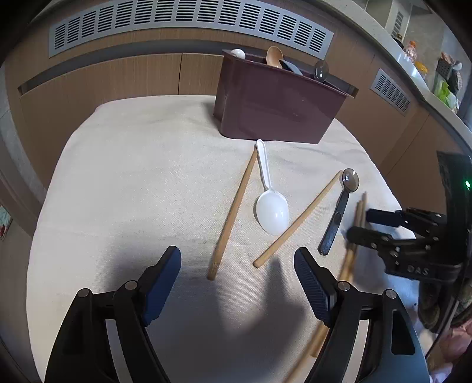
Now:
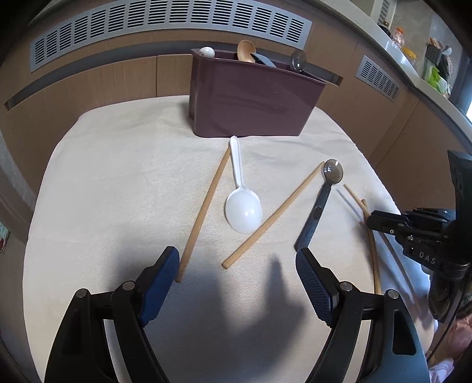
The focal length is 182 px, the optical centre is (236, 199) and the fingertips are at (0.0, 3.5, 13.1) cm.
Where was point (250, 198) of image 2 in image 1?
[279, 200]
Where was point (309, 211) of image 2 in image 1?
[330, 216]
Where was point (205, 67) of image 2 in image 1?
[239, 69]
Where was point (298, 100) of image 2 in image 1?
[320, 109]
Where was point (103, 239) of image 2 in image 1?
[124, 234]
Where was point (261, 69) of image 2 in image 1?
[291, 77]
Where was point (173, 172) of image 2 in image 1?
[202, 170]
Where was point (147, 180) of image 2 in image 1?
[174, 176]
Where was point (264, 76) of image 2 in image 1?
[293, 83]
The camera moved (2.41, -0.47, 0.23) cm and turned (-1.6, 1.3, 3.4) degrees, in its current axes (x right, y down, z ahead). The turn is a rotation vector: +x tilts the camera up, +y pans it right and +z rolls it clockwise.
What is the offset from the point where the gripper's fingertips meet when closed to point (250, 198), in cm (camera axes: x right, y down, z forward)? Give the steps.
In image 1: (279, 200)
Lens distortion: small
Corrected for the turn = (279, 200) rotated by (1.6, -1.3, -3.4) degrees = (275, 193)
Disparity in x = 275 − 250 = 25 px
Pixels from centre = 275 − 236 = 39 px
Depth = (focal length × move right − pixels from centre × move ahead) ÷ disparity = (182 × 2.41 − 39 × 0.23) ÷ 25 = (438.62 − 8.97) ÷ 25 = 429.65 ÷ 25 = 17.2 cm
Right of the camera = (x − centre x) × depth ÷ focal length = (250 − 236) × 17.2 ÷ 182 = 1.3 cm
Down from the camera = (y − centre y) × depth ÷ focal length = (198 − 199) × 17.2 ÷ 182 = -0.1 cm
Offset = (right, down, depth) − fingertips = (1.3, -0.1, 17.2) − (0.0, 3.5, 13.1) = (1.3, -3.6, 4.1) cm
Between the fingers? no
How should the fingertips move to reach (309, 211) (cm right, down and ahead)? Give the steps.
In image 1: (330, 216)
Lens distortion: too large to triangulate
Depth by eye ≈ 18.6 cm
Right of the camera ≈ 7.8 cm
Down from the camera ≈ 1.3 cm
Offset = (right, down, depth) − fingertips = (7.8, 1.3, 18.6) − (0.0, 3.5, 13.1) = (7.8, -2.2, 5.5) cm
Between the fingers? no
